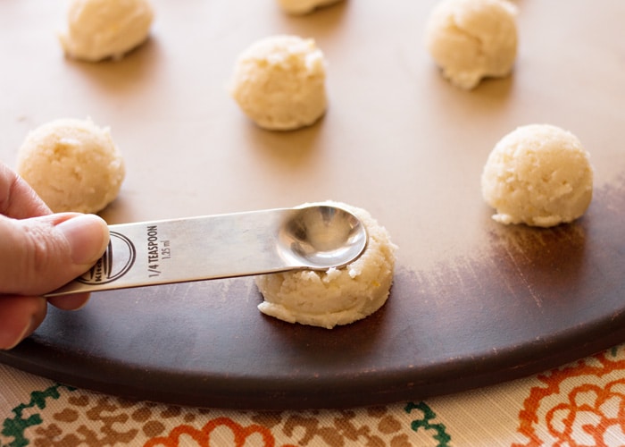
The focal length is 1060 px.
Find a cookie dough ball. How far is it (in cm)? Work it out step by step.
Position in the image: (335, 283)
Edge pixels: (267, 314), (394, 255)
Size in the image = √((394 - 267)² + (314 - 255)²) = 140 px
True size ≈ 3.3 cm
Depth = focal length × true size / size in the image = 1060 × 3.3 / 140 = 25.0 cm
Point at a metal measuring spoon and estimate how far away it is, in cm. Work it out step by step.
Position in the image: (225, 248)
Edge pixels: (48, 293), (364, 229)
Size in the image = √((364 - 48)² + (293 - 229)²) = 322 px
True size ≈ 7.5 cm
Depth = focal length × true size / size in the image = 1060 × 7.5 / 322 = 24.7 cm
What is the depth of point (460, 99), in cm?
33.0
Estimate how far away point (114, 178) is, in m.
0.288
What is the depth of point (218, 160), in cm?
31.0
